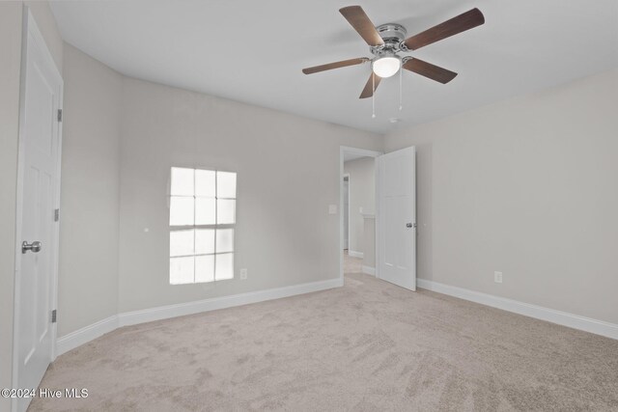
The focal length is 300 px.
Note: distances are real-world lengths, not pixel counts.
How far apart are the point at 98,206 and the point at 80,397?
1.51 meters

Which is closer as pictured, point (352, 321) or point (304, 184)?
point (352, 321)

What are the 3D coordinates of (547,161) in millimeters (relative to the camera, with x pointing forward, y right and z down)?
(3146, 2506, -466)

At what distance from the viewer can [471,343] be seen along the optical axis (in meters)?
2.54

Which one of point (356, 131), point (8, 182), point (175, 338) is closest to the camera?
point (8, 182)

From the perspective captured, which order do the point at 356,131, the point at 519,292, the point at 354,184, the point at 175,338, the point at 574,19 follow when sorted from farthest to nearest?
1. the point at 354,184
2. the point at 356,131
3. the point at 519,292
4. the point at 175,338
5. the point at 574,19

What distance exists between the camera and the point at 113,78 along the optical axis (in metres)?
2.82

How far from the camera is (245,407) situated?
5.61 ft

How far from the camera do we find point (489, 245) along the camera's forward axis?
3629 millimetres

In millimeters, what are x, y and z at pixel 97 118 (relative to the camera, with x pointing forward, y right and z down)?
(2645, -1868, -774)

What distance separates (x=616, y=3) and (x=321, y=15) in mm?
1853

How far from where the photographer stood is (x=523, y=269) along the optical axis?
3322 millimetres

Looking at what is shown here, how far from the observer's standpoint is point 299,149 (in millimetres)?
4102

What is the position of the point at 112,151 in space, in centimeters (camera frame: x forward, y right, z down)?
(281, -184, -52)

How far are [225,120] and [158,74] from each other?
2.66 ft

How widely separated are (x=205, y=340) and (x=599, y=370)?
3.00 meters

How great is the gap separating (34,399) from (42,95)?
185 centimetres

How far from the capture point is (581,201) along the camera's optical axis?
290 centimetres

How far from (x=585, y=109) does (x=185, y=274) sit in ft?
14.2

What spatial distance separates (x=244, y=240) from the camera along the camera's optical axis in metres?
3.62

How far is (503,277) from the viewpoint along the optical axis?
349 cm
